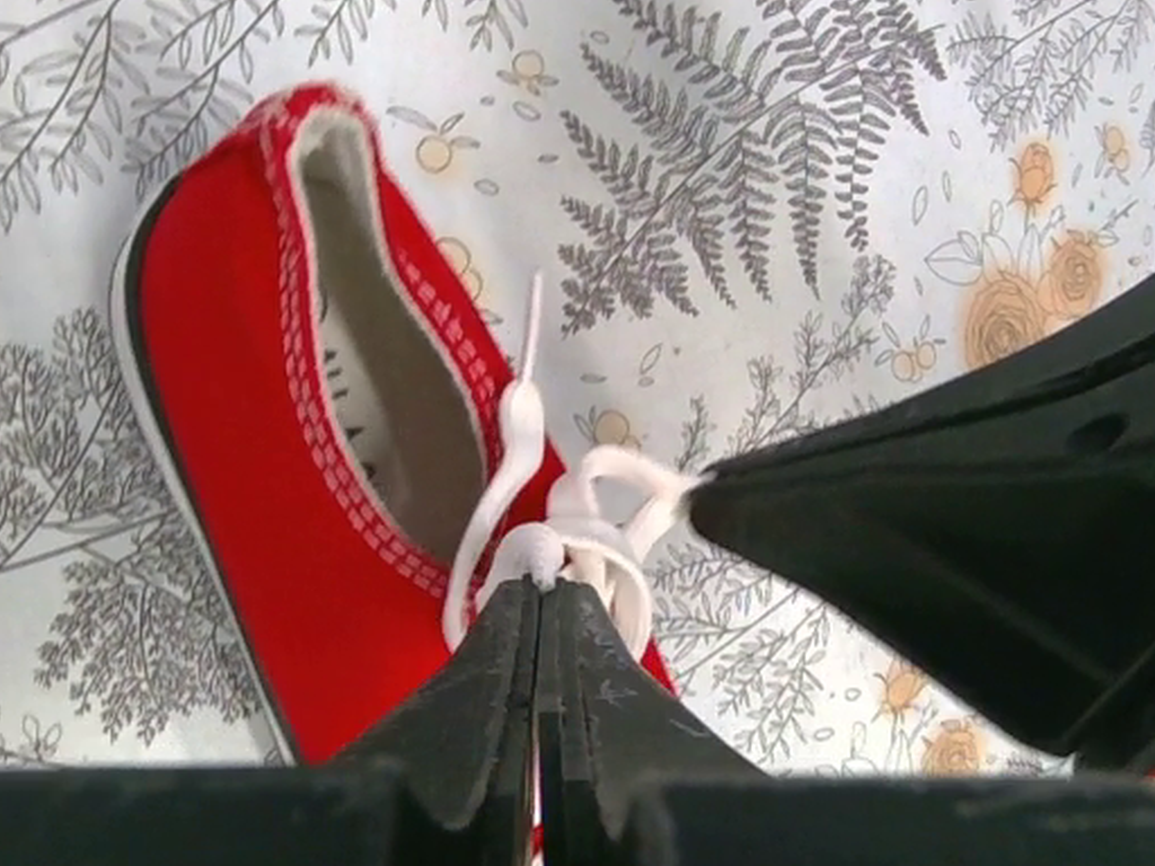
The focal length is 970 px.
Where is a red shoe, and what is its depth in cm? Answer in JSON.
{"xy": [305, 346], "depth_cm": 15.0}
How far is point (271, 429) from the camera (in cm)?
15.8
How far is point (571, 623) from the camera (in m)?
0.119
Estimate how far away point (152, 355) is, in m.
0.170
